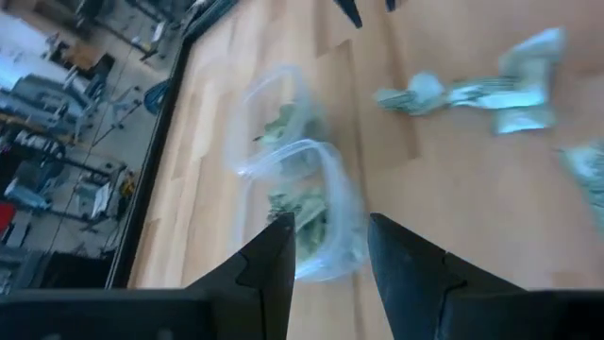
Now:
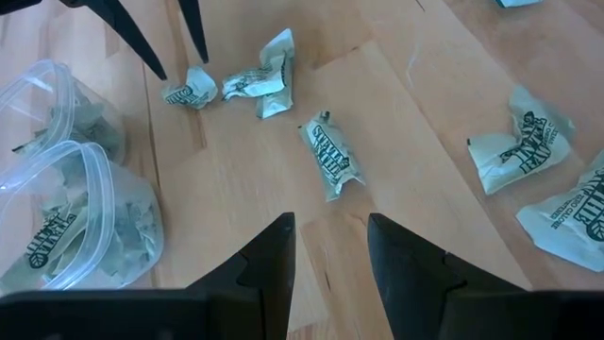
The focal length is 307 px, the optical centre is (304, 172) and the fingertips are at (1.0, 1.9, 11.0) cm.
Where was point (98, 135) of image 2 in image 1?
[310, 131]
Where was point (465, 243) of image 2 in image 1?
out of view
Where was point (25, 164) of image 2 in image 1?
[268, 155]
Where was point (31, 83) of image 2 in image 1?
[266, 82]
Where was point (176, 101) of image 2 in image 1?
[391, 106]
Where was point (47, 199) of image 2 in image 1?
[276, 187]
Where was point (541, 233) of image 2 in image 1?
out of view
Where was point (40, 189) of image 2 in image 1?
[270, 176]
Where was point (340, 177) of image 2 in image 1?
out of view
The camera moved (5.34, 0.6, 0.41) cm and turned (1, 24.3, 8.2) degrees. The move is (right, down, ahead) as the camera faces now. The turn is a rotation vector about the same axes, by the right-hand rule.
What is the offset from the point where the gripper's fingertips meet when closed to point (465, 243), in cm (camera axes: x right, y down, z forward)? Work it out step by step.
Match in image 1: out of view, so can't triangulate
Depth by eye ≈ 13.8 cm
Right of the camera = (x - centre x) · depth / focal length = (465 - 304) · 13.8 / 307 = 7.2 cm
Down from the camera = (y - centre y) · depth / focal length = (243 - 172) · 13.8 / 307 = 3.2 cm
Offset = (right, down, depth) - fingertips = (7.2, 3.2, 13.8) - (1.0, 1.9, 11.0) = (6.2, 1.3, 2.8) cm
Between the fingers? no
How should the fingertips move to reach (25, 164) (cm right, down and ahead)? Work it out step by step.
Match in image 1: (268, 155)
Lens distortion: small
Corrected for the turn = (268, 155) rotated by (-1, -24.3, -8.2) degrees = (118, 175)
Disparity in x = 118 - 25 = 93 px
Pixels from centre = 118 - 304 = -186 px
Depth = (focal length · move right - pixels from centre · move ahead) / disparity = (307 · 5.34 - (-186) · 0.41) / 93 = (1639.38 - (-76.26)) / 93 = 1715.64 / 93 = 18.4 cm
Right of the camera ≈ -17.0 cm
Down from the camera ≈ -0.5 cm
Offset = (right, down, depth) - fingertips = (-17.0, -0.5, 18.4) - (1.0, 1.9, 11.0) = (-18.0, -2.4, 7.4) cm
Between the fingers? no
